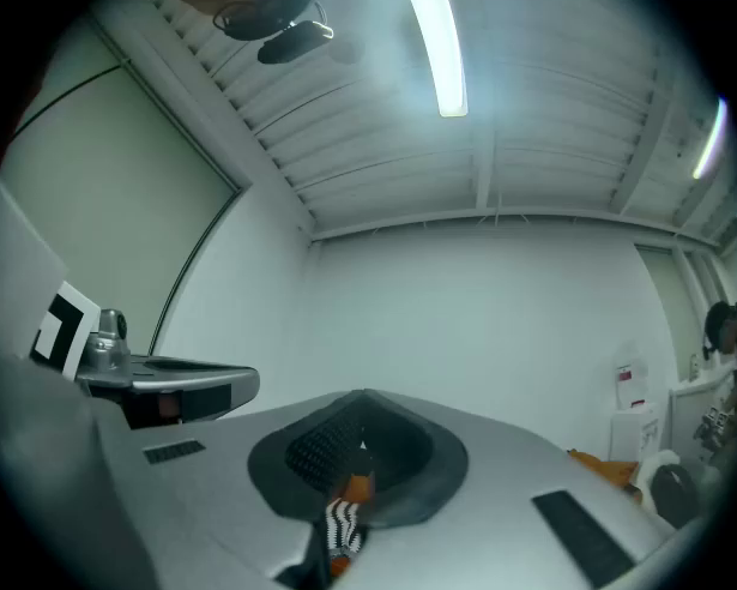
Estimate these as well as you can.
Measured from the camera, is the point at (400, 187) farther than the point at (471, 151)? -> yes
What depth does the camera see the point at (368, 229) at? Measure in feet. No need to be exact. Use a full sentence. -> The estimated depth of the point at (368, 229) from the camera is 7 ft.
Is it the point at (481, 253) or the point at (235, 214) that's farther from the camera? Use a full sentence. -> Given the point at (481, 253) and the point at (235, 214), the farther one from the lens is the point at (481, 253).
